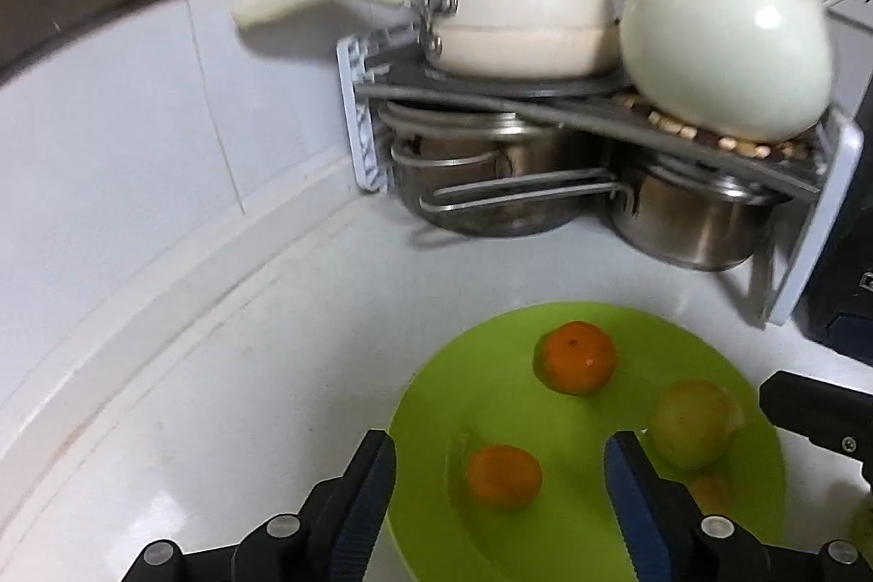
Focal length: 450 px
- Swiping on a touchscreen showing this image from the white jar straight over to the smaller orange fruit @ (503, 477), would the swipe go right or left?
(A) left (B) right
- (A) left
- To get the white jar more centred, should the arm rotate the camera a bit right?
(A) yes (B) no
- (A) yes
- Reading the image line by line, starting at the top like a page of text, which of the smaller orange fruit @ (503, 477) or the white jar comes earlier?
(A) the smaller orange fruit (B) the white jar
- (B) the white jar
